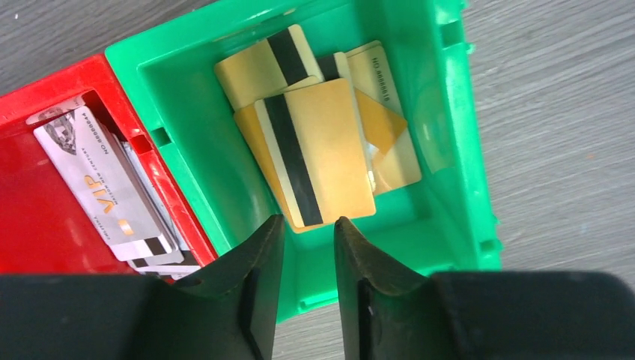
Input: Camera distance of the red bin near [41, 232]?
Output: 0.183 m.
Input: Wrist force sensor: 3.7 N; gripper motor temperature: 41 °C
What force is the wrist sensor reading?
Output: 3.7 N
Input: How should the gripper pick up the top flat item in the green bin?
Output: Pinch it gently by opposite edges
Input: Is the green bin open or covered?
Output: Open
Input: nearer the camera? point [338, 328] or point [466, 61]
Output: Point [466, 61].
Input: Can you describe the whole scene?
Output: A green bin and a red bin sit side by side on a grey, wood-grained surface. The green one holds a loose pile of flat tan items, some with a black stripe, and the red one holds a stack of flat, mostly white items. Two dark gripper fingers reach in from the bottom of the view.
